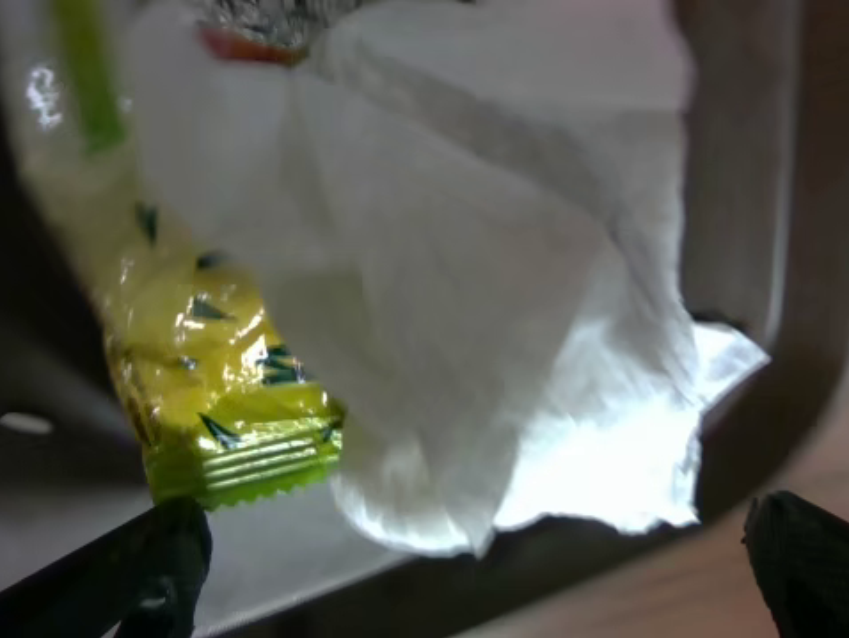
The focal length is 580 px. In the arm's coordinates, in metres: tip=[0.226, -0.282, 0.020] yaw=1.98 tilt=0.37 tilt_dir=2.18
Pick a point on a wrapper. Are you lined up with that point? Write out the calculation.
Wrapper: pixel (233, 411)
Spot straight below the gripper: (475, 524)
Error right in the picture ~ -0.034 m
Error up in the picture ~ 0.020 m
Picture right, in the arm's axes = (cos(yaw), sin(yaw)) = (cos(1.98), sin(1.98)) = (-0.398, 0.917)
Picture up, in the arm's axes = (-sin(yaw), cos(yaw)) = (-0.917, -0.398)
Move = error right * picture right + error up * picture up = -0.034 * (-0.398, 0.917) + 0.020 * (-0.917, -0.398) = (-0.005, -0.039) m
New position = tip + move = (0.226, -0.282) + (-0.005, -0.039) = (0.221, -0.321) m
Length of the move = sqrt((-0.005)**2 + (-0.039)**2) = 0.039 m
Lined up (within 0.02 m)? 0.039 >= 0.02, so no
